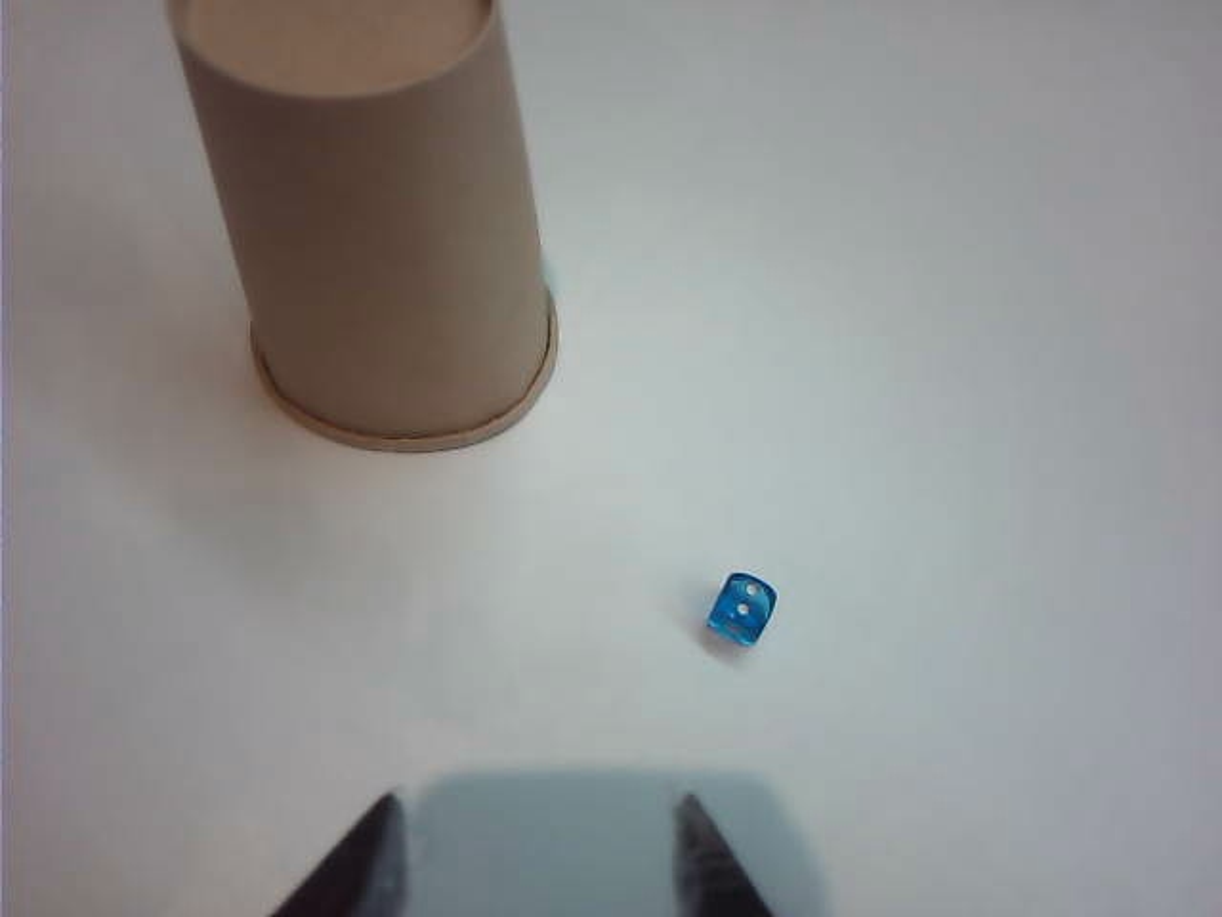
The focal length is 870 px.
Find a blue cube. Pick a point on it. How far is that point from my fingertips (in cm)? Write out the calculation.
Where the fingertips would meet: pixel (540, 794), depth ~ 9.6 cm
Blue cube: pixel (745, 606), depth ~ 18.6 cm
Ahead = object depth - fingertip depth = 18.6 - 9.6 = 9.0 cm
Right of the fingertips ~ 3.5 cm
Down from the fingertips ~ -0.5 cm
Straight-line distance = sqrt(ahead**2 + right**2 + down**2) = sqrt(9.0**2 + 3.5**2 + (-0.5)**2) = 9.7 cm
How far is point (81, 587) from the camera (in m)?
0.186
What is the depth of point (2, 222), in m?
0.229
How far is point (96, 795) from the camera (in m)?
0.168
